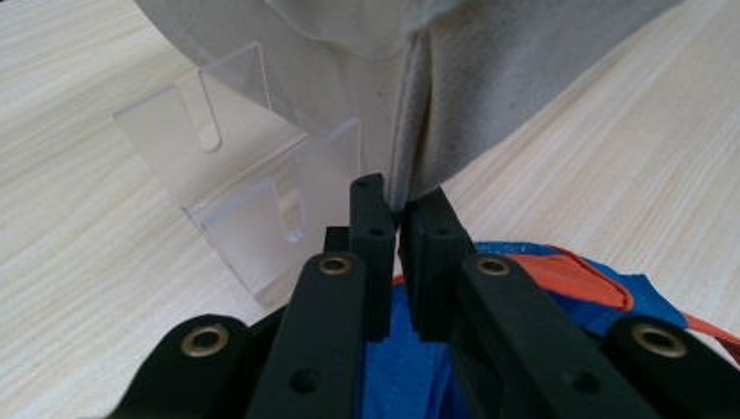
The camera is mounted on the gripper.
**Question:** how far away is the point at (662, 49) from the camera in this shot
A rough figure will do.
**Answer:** The point at (662, 49) is at a depth of 27 cm.

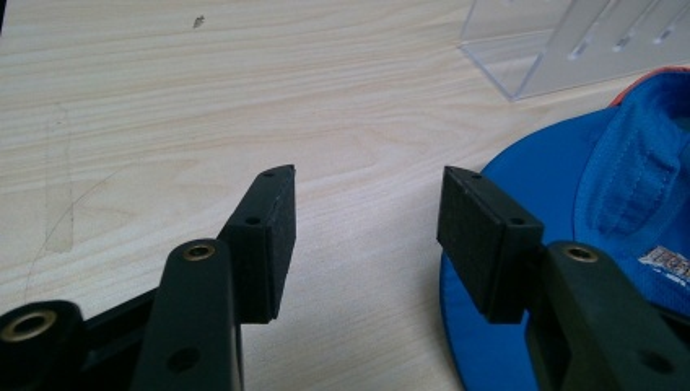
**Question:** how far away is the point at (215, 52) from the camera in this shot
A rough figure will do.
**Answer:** The point at (215, 52) is at a depth of 22 cm.

